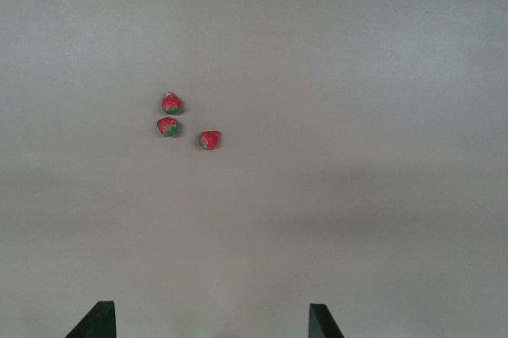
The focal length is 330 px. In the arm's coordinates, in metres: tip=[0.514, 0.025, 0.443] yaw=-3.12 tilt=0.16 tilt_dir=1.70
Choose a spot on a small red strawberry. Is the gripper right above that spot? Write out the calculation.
Small red strawberry: pixel (171, 105)
Where the gripper would land: (224, 155)
Gap right in the image ~ -0.085 m
Gap up in the image ~ 0.089 m
Image right, in the arm's axes = (cos(yaw), sin(yaw)) = (cos(-3.12), sin(-3.12)) = (-1.000, -0.022)
Image up, in the arm's axes = (-sin(yaw), cos(yaw)) = (0.022, -1.000)
Move = gap right * image right + gap up * image up = -0.085 * (-1.000, -0.022) + 0.089 * (0.022, -1.000) = (0.087, -0.087) m
Target = tip + move = (0.514, 0.025) + (0.087, -0.087) = (0.601, -0.062) m
Length of the move = sqrt(0.087**2 + (-0.087)**2) = 0.123 m
Lined up (within 0.02 m)? 0.123 >= 0.02, so no
